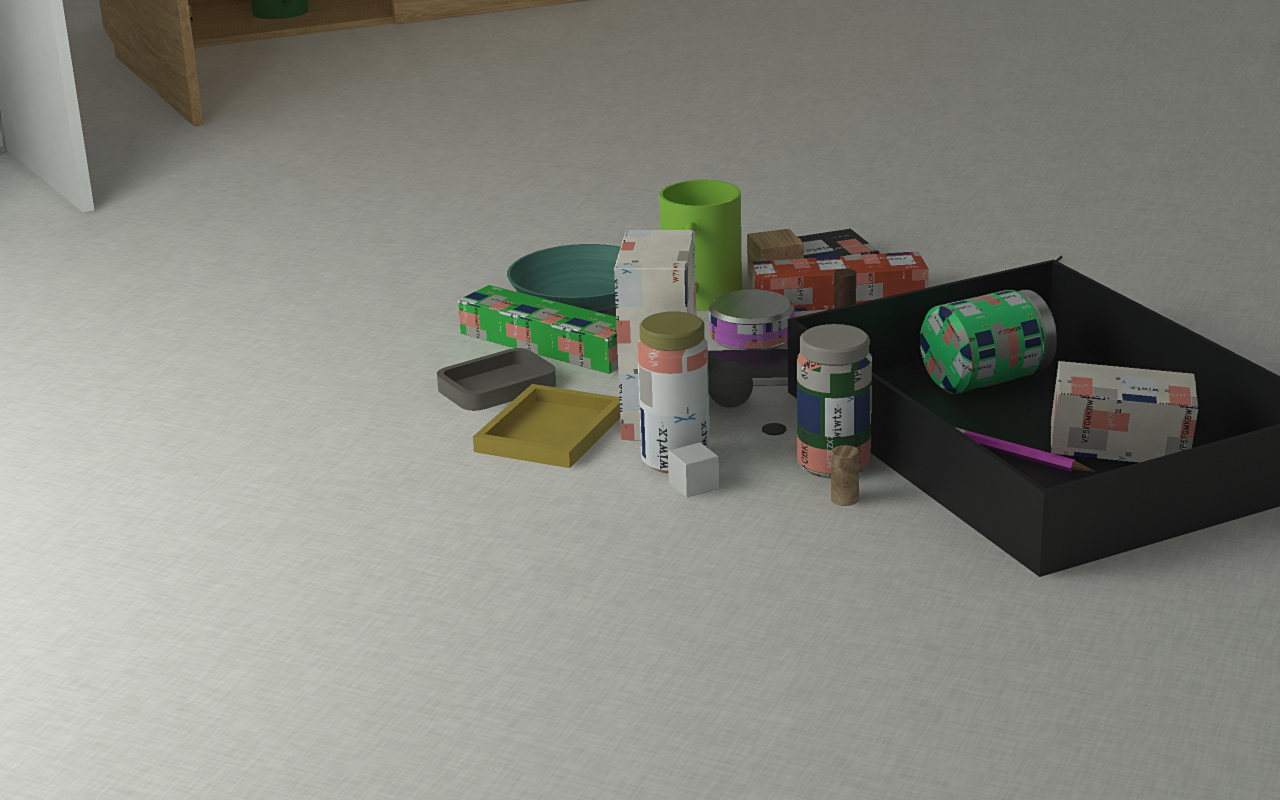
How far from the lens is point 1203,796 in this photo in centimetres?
135.1

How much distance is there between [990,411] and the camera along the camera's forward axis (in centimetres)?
188.6

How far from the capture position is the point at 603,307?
211.3cm

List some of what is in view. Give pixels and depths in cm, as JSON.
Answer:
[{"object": "cylinder", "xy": [845, 475], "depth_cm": 172.2}, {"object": "mug", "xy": [711, 231], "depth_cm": 209.9}]

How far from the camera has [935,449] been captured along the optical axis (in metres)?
1.720

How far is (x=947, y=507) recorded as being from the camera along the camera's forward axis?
1.722 metres

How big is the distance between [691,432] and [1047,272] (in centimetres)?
45.8

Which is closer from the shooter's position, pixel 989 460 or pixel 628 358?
pixel 989 460

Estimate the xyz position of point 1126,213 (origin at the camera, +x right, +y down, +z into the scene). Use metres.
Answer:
(0.556, -0.213, 2.356)

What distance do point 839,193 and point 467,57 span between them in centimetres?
82.4

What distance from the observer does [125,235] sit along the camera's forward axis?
2403mm

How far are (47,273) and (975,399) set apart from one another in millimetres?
1056

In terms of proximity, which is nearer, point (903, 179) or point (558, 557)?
point (558, 557)

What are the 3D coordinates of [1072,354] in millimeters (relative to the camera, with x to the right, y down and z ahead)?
(419, -44, 1995)

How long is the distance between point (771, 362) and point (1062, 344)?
0.289 metres

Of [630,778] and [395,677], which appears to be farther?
[395,677]

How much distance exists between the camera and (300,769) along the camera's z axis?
1.413 meters

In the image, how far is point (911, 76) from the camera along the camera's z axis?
288.9 cm
